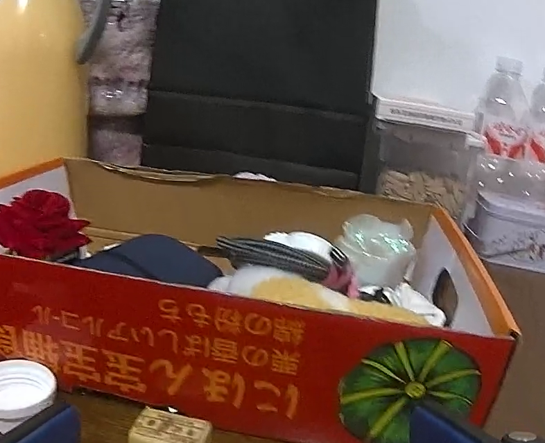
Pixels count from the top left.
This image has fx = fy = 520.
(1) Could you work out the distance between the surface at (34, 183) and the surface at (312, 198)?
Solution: 22.6 cm
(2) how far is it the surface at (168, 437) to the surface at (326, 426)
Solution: 6.8 cm
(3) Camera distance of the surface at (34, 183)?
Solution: 38.9 cm
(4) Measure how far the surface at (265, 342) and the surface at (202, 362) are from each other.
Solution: 3.0 cm
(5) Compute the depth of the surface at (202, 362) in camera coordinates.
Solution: 21.0 cm
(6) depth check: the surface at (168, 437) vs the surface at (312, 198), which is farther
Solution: The surface at (312, 198)
